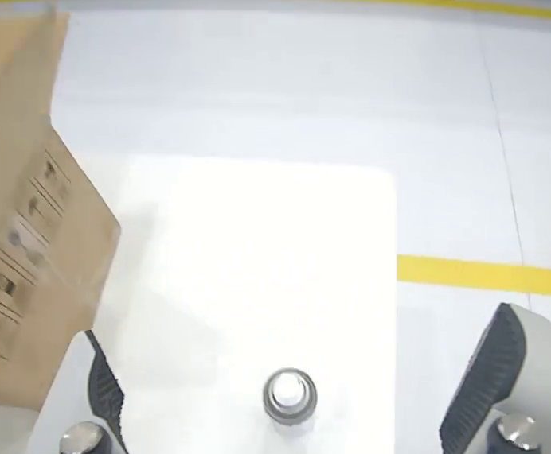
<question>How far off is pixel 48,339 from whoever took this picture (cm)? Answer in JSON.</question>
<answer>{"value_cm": 37}</answer>
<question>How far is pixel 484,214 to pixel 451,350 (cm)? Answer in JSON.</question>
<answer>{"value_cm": 52}</answer>
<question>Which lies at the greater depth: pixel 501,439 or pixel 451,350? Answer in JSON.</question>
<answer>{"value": "pixel 451,350"}</answer>
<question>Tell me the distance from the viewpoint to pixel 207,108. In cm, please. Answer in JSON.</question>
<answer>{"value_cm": 163}</answer>
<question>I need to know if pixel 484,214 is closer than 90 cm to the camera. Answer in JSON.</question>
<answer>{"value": false}</answer>
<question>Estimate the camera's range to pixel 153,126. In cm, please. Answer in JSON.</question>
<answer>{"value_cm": 159}</answer>
